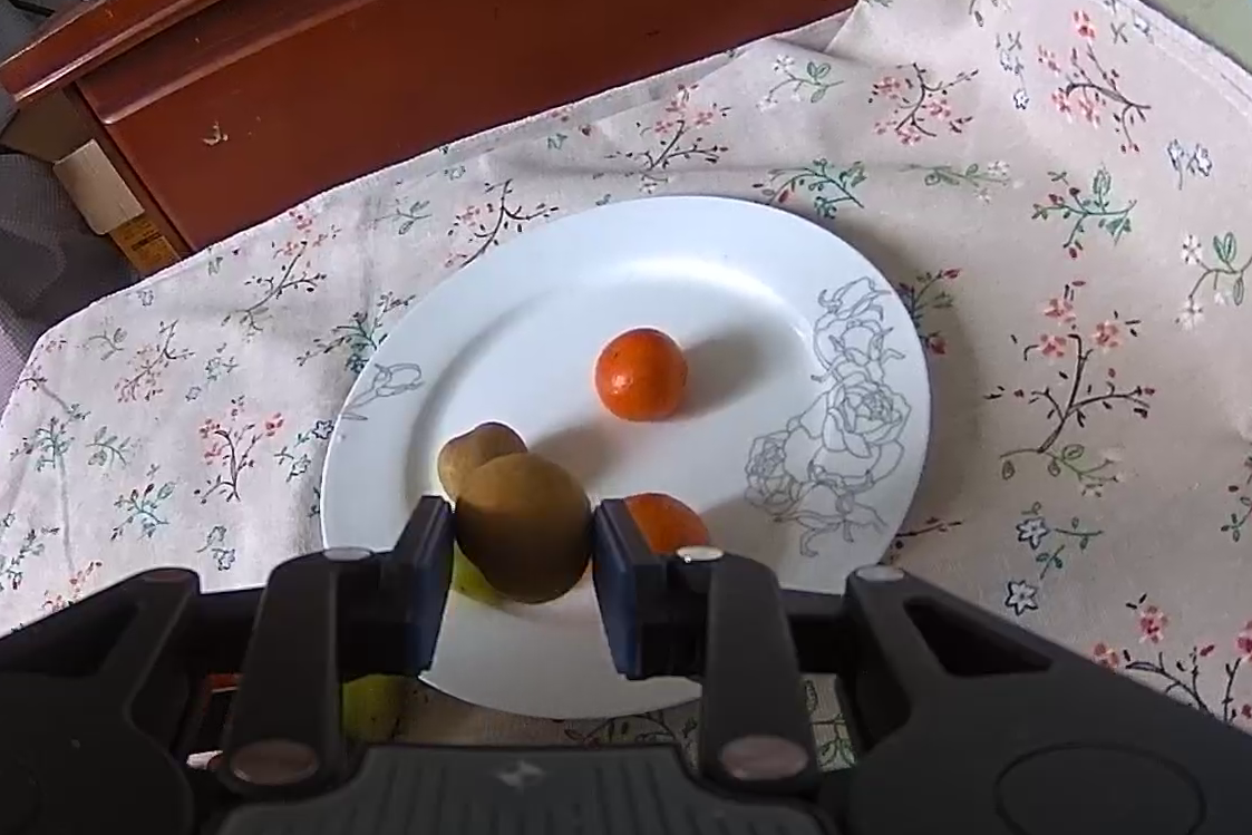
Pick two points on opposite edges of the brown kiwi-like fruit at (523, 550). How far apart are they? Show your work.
Actual size ≈ 2.6 cm
Endpoints: (523, 453), (523, 603)
Apparent size = 603 - 453 = 150 px
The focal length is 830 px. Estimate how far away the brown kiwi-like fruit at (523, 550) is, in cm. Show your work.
Depth = focal length * actual size / apparent size = 830 * 2.6 / 150 = 14.4 cm
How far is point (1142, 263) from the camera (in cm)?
22.5
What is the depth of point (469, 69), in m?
0.39
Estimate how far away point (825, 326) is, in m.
0.26
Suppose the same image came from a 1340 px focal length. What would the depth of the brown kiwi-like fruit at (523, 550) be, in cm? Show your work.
Depth = focal length * actual size / apparent size = 1340 * 2.6 / 150 = 23.2 cm
